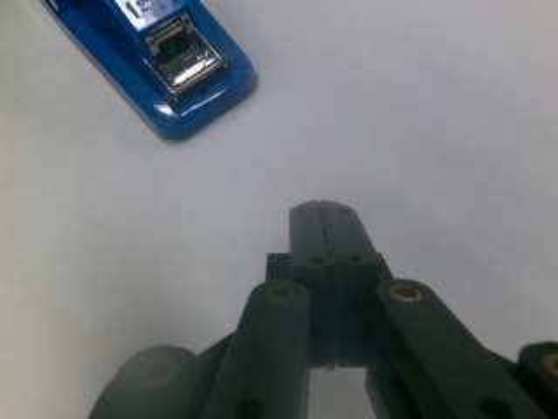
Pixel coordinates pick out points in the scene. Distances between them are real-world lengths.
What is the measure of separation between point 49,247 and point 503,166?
18.0 centimetres

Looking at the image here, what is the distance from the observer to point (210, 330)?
134mm

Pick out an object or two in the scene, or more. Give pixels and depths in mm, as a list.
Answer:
- stapler [168, 61]: 148 mm

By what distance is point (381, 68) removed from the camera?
0.541 feet

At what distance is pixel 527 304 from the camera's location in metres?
0.131

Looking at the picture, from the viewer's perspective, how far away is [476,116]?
15.5 cm

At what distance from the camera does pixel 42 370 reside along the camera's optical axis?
13.2cm

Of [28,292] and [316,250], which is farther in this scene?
[28,292]

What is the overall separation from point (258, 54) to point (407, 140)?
76 millimetres

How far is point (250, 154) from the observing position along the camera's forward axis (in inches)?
6.11

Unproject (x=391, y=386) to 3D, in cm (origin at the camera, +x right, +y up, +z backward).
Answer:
(1.9, -3.0, -6.4)

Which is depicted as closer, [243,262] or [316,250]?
[316,250]

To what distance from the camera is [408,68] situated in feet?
0.538

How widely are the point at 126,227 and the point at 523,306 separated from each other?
14.8 cm

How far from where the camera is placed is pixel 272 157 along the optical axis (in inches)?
6.06

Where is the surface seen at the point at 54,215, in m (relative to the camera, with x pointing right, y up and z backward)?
(-0.089, -0.002, -0.151)

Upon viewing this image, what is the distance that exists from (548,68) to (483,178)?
63mm
